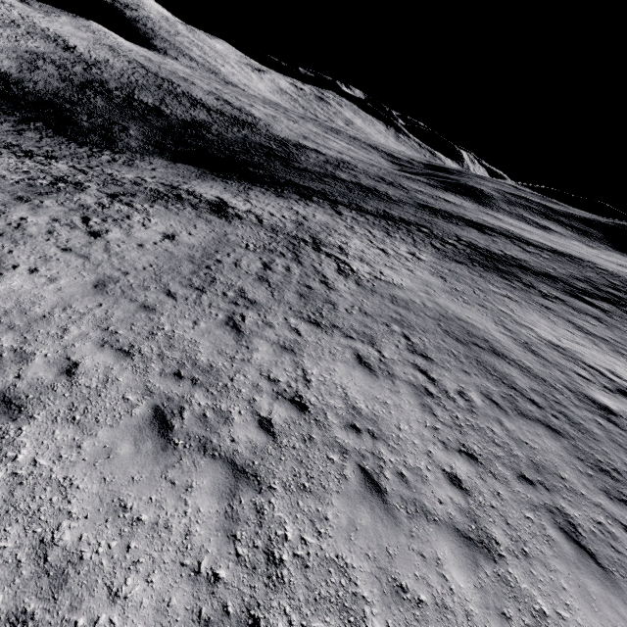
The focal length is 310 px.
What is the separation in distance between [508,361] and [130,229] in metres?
17.6

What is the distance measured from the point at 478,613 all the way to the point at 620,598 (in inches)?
119

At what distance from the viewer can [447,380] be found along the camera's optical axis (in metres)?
10.1

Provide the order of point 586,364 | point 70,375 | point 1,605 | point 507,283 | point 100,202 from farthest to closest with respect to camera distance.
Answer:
point 507,283 > point 100,202 > point 586,364 > point 70,375 > point 1,605

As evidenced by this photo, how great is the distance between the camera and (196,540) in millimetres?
4344

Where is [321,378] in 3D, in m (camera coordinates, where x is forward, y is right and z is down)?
(8.34, 0.22, 1.73)

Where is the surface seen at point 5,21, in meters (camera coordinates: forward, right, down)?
(66.50, -65.36, -62.03)

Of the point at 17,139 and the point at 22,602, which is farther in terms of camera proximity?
the point at 17,139

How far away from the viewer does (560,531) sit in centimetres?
621

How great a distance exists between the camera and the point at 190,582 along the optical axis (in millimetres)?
3930

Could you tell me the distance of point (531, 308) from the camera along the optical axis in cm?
2098

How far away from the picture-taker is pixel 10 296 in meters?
7.79

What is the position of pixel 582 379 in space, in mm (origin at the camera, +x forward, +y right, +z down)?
(13320, 11426, 2810)

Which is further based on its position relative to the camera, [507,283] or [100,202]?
[507,283]

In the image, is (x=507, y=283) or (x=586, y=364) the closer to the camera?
(x=586, y=364)

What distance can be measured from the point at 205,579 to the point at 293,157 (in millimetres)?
65723

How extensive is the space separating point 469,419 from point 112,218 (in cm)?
1742

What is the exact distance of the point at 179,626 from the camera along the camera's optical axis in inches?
140

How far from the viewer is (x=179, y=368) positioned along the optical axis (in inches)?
283

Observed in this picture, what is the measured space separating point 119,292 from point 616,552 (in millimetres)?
13323

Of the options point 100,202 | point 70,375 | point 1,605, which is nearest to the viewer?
point 1,605

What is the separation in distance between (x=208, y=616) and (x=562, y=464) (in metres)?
8.77

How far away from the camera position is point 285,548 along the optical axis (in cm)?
457
